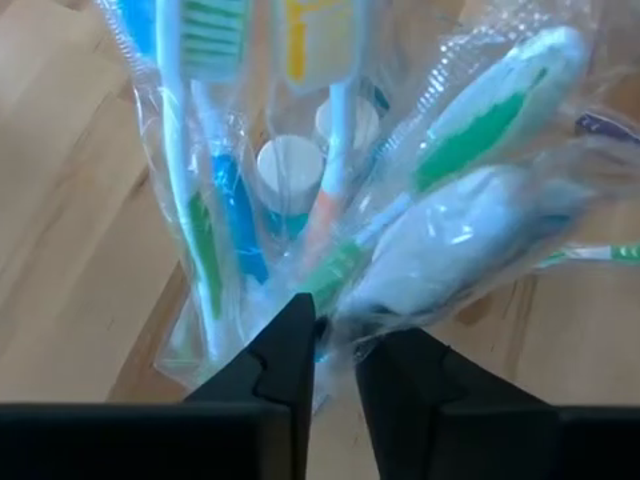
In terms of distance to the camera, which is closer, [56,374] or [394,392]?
[394,392]

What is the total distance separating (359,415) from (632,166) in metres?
0.219

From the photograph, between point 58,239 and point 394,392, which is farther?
point 58,239

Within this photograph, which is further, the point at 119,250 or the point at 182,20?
the point at 119,250

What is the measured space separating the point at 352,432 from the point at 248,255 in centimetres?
12.5

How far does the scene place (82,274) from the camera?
22.2cm

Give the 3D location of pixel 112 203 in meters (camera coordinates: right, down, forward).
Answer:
(-0.117, -0.021, 0.235)

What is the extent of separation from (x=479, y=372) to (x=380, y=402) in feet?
0.070

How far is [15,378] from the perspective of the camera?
0.204 meters

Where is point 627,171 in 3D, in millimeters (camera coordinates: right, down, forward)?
(182, -41, 268)

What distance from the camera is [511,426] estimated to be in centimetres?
4.3

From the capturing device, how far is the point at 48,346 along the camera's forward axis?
21.0 centimetres

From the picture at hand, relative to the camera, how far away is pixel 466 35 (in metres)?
0.289

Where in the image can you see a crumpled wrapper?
[460, 227]

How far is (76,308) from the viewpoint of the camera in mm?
216

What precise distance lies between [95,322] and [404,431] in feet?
0.643

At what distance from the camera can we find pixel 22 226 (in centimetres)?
22.6

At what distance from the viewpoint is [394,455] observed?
0.248ft
